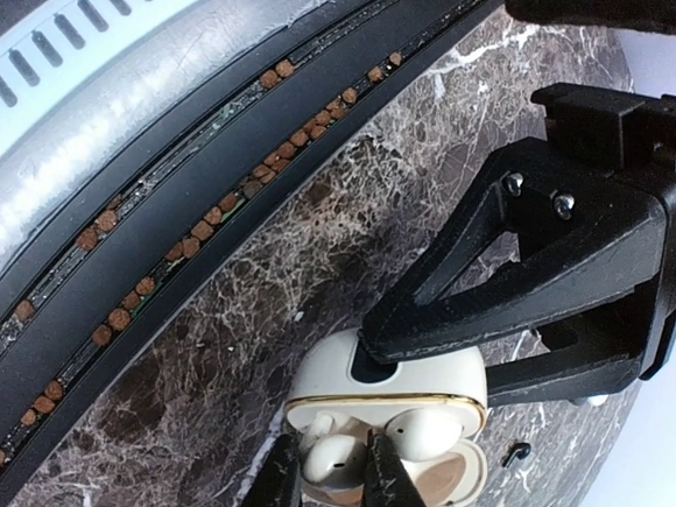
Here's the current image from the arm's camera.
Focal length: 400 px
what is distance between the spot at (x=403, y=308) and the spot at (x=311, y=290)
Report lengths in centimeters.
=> 8.2 centimeters
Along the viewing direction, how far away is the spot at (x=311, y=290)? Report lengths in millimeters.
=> 179 millimeters
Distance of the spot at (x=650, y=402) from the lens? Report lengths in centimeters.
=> 55.7 centimeters
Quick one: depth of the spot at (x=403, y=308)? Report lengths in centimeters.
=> 10.1 centimeters
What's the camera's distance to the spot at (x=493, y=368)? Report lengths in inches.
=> 4.3 inches
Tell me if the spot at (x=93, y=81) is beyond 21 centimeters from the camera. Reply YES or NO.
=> NO
